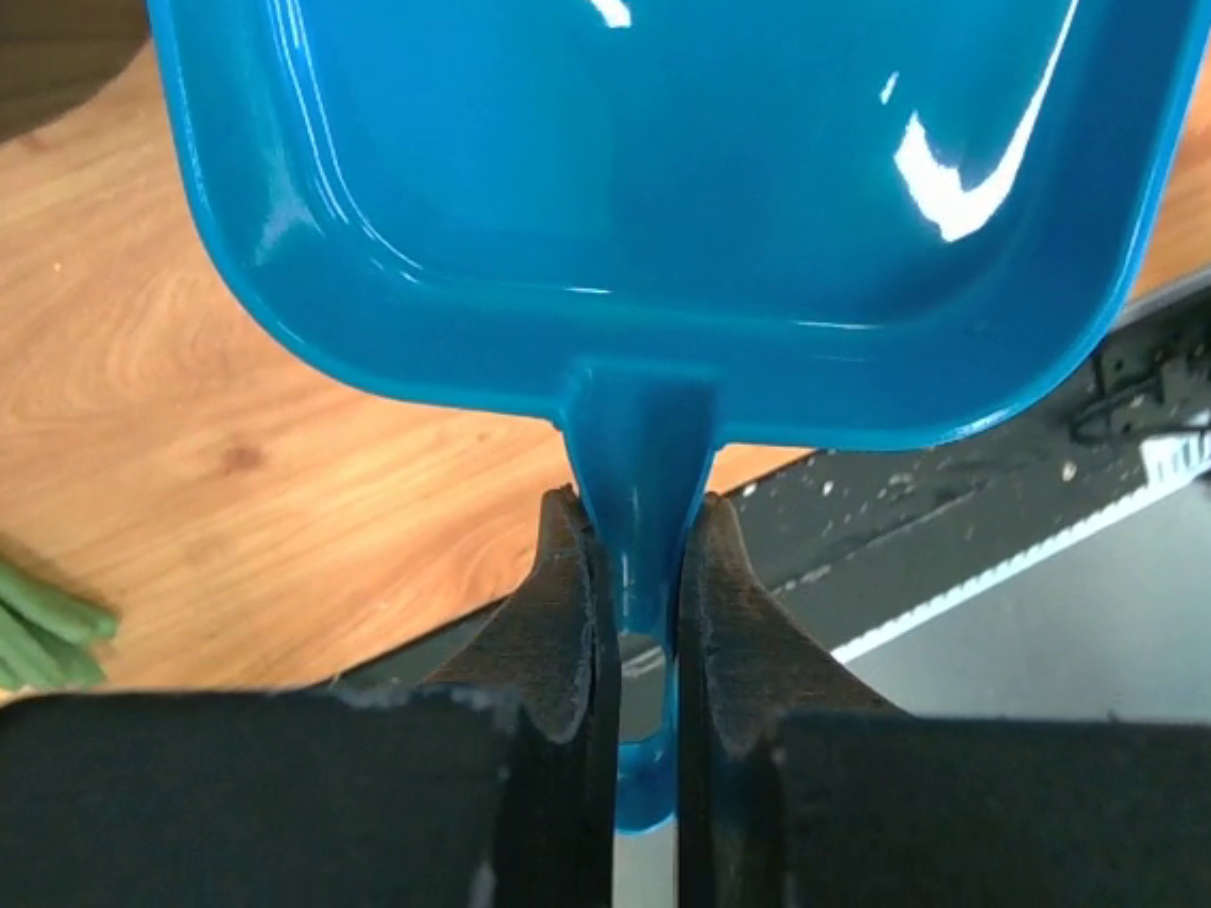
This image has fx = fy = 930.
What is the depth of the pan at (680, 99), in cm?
11.3
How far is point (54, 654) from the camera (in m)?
0.369
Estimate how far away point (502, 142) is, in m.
0.125
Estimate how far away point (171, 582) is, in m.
0.399
